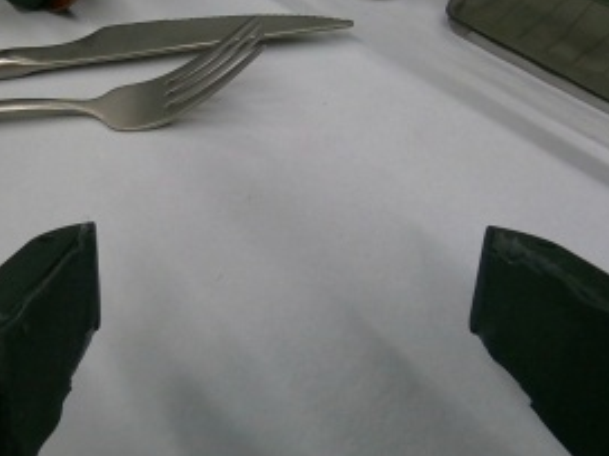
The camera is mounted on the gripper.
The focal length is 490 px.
Along the viewing direction, how far away is point (19, 441)?
(1) 0.058 m
(2) 0.033 m
(1) 0.058 m
What depth does the camera see the fork @ (130, 106) at?
(1) 0.158 m
(2) 0.333 m
(3) 0.229 m
(1) 0.158 m
I'd like to know how much farther point (435, 432) is than point (549, 385) from where the camera is.
(1) 0.009 m
(2) 0.017 m
(3) 0.034 m
(4) 0.004 m
(3) 0.034 m
Tell me the distance from the viewpoint to point (249, 191).
(1) 0.146 m
(2) 0.074 m
(1) 0.146 m
What depth would a depth sensor at the camera report for point (86, 318)?
(1) 0.078 m
(2) 0.115 m
(1) 0.078 m
Estimate how far point (493, 90) lies from the fork @ (130, 106) in the physical scene.
(1) 0.126 m
(2) 0.195 m
(3) 0.052 m
(4) 0.081 m
(1) 0.126 m
Could you estimate how far point (493, 90) is from the camera?
(1) 0.275 m
(2) 0.178 m
(2) 0.178 m
Point (549, 385) from point (19, 441), distance?
(1) 0.042 m
(2) 0.135 m
(3) 0.075 m
(3) 0.075 m
